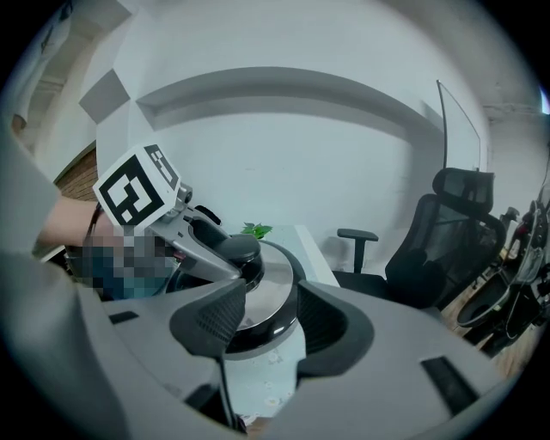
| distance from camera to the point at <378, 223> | 78.3 cm. |
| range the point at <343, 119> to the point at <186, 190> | 81.0 cm. |
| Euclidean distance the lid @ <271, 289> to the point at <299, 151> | 64.1 cm. |
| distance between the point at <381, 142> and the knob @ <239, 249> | 97.2 cm. |
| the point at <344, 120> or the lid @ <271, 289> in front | The lid @ <271, 289>. |
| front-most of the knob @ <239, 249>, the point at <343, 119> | The knob @ <239, 249>. |
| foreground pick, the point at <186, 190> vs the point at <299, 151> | The point at <186, 190>. |
